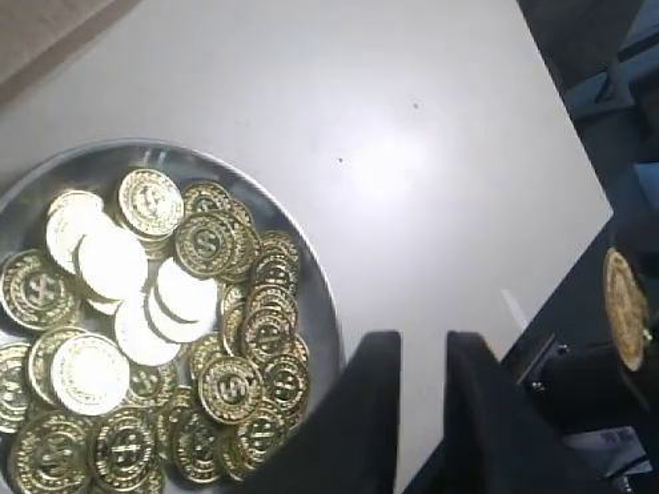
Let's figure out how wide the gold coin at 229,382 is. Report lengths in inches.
Looks like 1.3 in.
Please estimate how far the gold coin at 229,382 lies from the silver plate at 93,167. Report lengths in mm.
About 122 mm, straight-line.
